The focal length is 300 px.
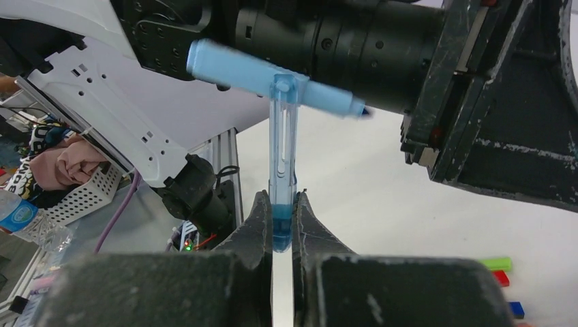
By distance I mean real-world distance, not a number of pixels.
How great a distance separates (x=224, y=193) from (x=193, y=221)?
4.33 inches

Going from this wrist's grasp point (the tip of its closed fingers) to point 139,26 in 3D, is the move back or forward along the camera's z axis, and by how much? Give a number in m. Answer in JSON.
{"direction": "forward", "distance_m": 0.025}

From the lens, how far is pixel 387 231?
389 millimetres

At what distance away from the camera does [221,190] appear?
0.586 m

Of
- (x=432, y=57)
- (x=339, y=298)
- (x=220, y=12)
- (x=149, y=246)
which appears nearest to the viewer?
(x=339, y=298)

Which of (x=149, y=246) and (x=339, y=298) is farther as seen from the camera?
(x=149, y=246)

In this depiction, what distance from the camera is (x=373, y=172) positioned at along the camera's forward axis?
0.470m

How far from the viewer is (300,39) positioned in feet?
0.486

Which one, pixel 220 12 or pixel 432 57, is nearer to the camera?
pixel 432 57

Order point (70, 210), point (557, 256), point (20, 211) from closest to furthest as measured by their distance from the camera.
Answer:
1. point (557, 256)
2. point (20, 211)
3. point (70, 210)

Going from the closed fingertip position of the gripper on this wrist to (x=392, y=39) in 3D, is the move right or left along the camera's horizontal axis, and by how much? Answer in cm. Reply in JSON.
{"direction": "right", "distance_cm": 5.1}

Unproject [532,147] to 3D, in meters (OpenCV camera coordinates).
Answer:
(0.110, -0.008, 0.131)

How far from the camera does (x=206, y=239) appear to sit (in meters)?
0.508

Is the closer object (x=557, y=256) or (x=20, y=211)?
(x=557, y=256)

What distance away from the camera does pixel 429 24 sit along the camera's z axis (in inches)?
5.36

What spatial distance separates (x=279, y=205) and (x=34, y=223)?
798mm

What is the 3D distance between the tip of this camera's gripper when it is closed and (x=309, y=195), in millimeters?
348

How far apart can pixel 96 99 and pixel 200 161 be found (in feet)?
0.521

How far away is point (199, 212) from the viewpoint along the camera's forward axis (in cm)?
47.2

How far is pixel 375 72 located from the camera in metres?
0.143

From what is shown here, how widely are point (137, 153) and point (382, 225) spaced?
0.340m

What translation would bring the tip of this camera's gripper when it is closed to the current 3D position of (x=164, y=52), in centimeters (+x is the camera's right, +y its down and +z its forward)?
(-7.5, -8.6, 3.3)

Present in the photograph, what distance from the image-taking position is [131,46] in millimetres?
197

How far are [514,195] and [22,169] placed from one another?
0.965 metres

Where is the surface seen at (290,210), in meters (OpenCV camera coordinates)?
(0.001, 0.018, 0.116)

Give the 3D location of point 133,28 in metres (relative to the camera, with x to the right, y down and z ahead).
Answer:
(-0.097, -0.086, 0.184)

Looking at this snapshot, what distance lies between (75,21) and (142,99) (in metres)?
0.512
